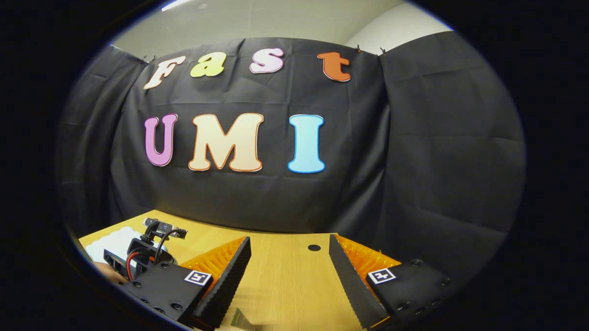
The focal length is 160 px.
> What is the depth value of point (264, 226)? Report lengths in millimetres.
731
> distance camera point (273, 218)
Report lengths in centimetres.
73.3
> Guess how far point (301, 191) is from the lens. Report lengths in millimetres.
736
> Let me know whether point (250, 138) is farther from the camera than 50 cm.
Yes.
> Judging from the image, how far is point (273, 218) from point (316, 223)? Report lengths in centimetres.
22.6
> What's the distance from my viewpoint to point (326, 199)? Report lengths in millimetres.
754
